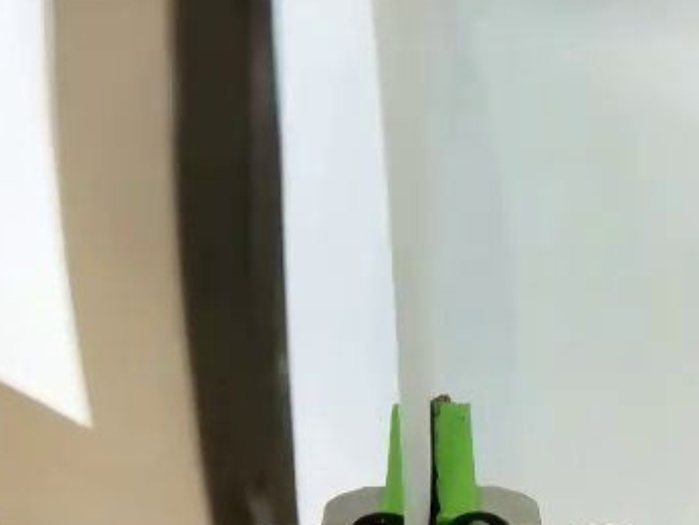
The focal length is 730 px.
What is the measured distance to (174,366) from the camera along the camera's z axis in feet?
1.136

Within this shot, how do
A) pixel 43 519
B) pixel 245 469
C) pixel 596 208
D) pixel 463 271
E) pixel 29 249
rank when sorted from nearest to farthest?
pixel 596 208 < pixel 463 271 < pixel 245 469 < pixel 29 249 < pixel 43 519

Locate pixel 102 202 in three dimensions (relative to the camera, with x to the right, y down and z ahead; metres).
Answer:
(-0.120, -0.028, 0.340)

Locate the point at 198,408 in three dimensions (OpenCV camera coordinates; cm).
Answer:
(-6.5, 6.2, 30.4)

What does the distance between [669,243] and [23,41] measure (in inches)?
12.60

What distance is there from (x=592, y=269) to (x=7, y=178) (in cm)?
32.0

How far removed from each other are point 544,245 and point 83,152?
22.7 cm

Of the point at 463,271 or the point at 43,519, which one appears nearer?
the point at 463,271

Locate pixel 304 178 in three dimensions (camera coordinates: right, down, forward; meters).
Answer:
(-0.017, -0.031, 0.266)

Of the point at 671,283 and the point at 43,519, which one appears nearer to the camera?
the point at 671,283

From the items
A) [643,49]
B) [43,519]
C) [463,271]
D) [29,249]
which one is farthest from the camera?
[43,519]

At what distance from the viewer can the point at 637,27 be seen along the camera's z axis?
0.622 ft

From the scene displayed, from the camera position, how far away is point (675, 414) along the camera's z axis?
218 mm

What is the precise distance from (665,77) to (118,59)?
231 mm

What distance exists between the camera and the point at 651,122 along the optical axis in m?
0.196

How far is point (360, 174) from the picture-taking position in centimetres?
25.3

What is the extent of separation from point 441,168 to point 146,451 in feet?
0.806

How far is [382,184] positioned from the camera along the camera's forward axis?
0.819 ft

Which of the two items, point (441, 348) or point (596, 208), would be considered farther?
point (441, 348)

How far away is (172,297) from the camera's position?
0.331 m

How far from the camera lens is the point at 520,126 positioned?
8.58 inches

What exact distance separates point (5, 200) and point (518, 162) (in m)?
0.303

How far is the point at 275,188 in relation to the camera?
0.274 m
